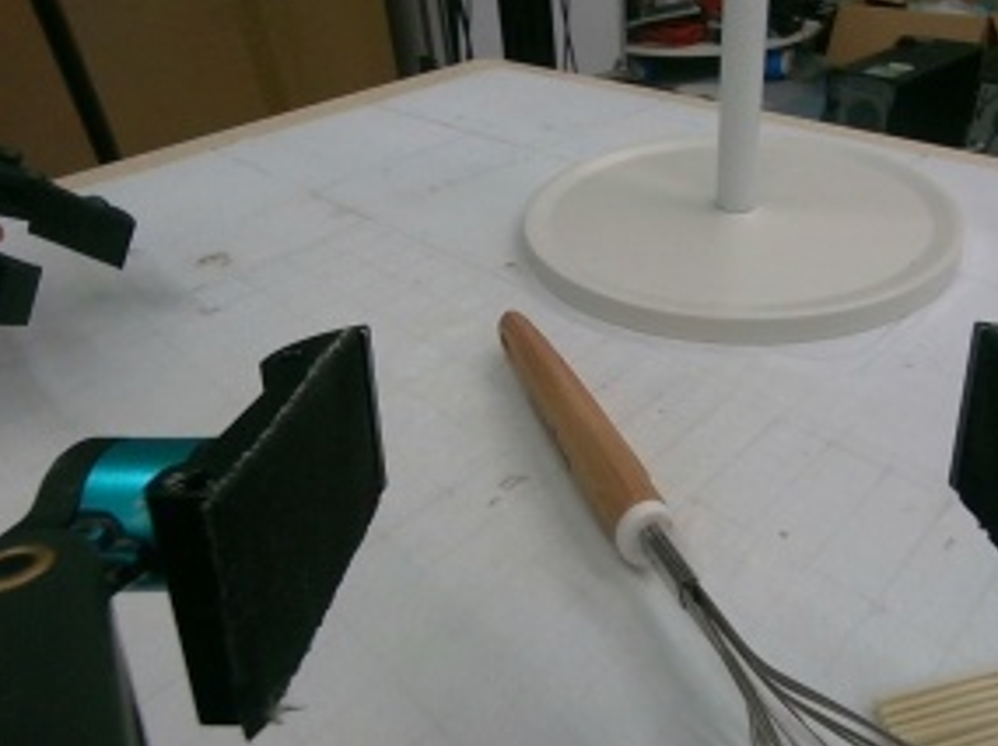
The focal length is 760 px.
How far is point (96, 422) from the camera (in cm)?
28.0
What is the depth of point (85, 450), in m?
0.08
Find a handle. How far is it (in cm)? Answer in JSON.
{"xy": [628, 506], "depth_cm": 19.6}
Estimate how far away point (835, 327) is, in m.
0.29
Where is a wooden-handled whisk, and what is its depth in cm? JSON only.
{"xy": [803, 723], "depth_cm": 16.9}
